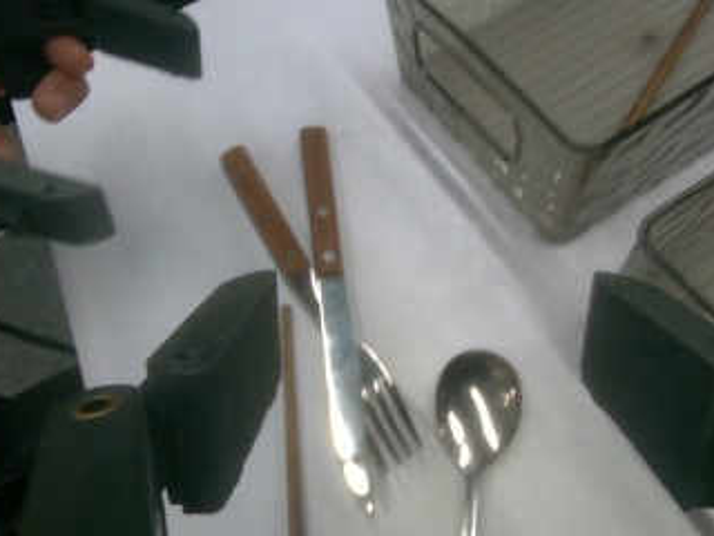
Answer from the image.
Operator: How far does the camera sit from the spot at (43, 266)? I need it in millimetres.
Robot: Maybe 1184 millimetres.
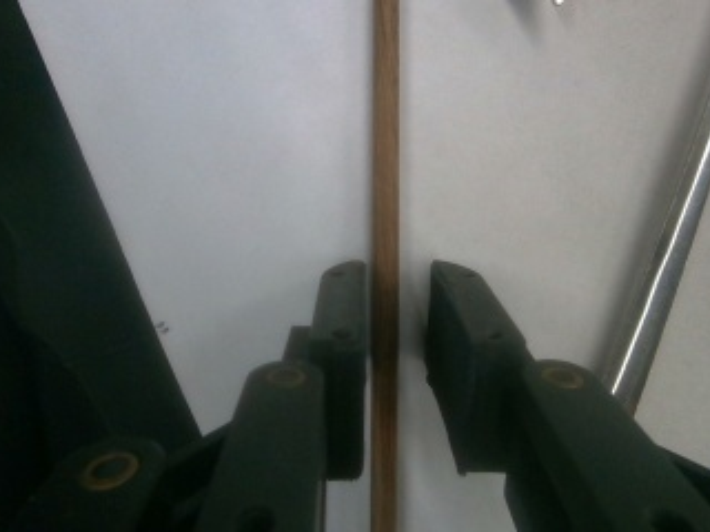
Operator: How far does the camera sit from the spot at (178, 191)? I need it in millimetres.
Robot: Maybe 112 millimetres.
